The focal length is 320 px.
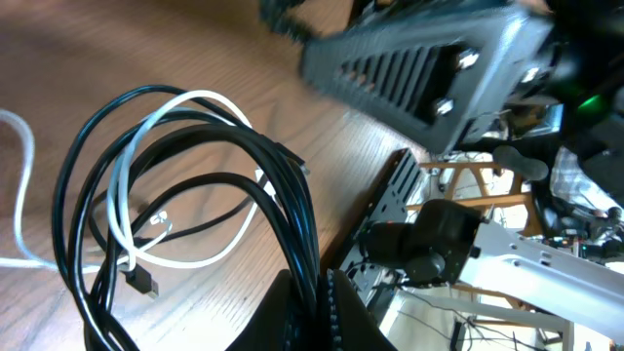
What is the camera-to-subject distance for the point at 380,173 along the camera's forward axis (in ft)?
1.761

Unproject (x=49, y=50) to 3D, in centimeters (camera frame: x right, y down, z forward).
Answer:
(-21.3, -10.1, 25.2)

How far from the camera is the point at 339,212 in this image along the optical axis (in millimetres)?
459

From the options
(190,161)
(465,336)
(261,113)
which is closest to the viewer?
(190,161)

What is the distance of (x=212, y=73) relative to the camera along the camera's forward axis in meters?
0.347

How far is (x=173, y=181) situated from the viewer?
12.02 inches

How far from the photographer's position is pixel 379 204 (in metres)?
0.483

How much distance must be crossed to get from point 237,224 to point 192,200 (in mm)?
56

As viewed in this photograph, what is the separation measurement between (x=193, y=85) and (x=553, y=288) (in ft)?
1.337

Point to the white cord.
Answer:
(122,185)

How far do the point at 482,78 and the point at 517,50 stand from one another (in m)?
0.017

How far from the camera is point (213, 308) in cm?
31.7

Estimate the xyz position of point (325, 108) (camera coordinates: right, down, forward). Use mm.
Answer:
(16, -98, 463)

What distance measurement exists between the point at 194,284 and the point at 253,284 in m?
0.067

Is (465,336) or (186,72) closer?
(186,72)

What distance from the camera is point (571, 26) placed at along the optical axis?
172 millimetres

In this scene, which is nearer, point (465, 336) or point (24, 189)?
point (24, 189)

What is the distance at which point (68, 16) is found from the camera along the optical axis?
0.866ft
